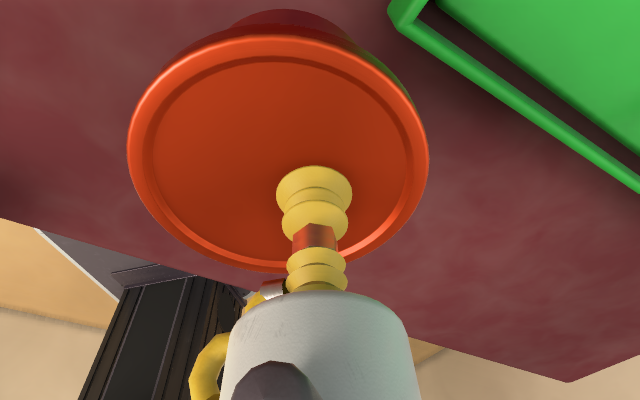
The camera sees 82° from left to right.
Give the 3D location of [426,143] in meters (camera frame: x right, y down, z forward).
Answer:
(0.032, -0.017, 0.109)

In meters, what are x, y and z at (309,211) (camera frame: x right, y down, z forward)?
(-0.003, 0.003, 0.105)

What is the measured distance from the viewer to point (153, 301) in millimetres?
1029

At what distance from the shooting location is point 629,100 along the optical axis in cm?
20.3

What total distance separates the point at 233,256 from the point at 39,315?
6.621 feet

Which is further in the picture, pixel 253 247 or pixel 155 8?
pixel 155 8

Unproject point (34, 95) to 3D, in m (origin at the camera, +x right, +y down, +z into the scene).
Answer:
(-0.159, -0.058, 0.205)

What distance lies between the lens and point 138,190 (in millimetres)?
117

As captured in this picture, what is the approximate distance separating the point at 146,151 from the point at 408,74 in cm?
14.9

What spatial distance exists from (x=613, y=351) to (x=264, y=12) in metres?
0.555

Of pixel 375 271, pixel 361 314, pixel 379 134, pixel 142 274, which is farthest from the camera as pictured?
pixel 142 274

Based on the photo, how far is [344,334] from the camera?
65mm

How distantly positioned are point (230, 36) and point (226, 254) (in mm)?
82

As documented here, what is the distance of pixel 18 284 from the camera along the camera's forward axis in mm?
1502

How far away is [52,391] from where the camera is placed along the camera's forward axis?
1509 mm

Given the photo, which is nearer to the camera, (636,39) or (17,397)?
(636,39)

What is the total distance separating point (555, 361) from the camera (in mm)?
464

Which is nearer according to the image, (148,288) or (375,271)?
(375,271)

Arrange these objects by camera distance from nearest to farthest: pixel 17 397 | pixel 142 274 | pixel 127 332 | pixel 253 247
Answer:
pixel 253 247 → pixel 127 332 → pixel 142 274 → pixel 17 397

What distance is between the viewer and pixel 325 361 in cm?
6.1

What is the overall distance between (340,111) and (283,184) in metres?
0.029

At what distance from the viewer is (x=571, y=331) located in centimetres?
41.2

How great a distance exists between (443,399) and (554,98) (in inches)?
81.09
